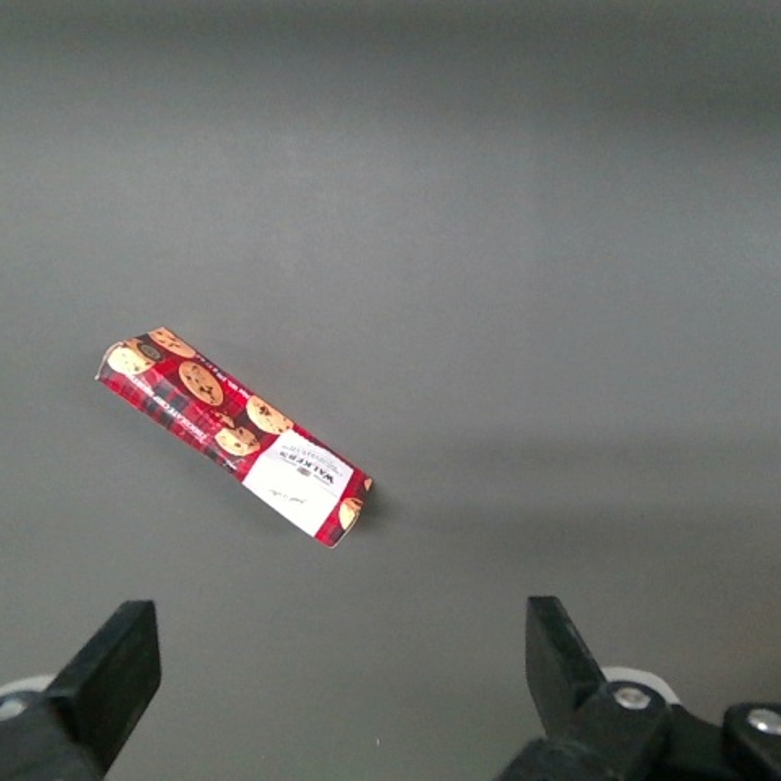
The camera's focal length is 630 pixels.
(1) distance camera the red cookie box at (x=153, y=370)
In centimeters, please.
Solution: Roughly 49 centimeters from the viewpoint.
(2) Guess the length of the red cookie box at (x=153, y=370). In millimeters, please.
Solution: 232 millimeters or so.
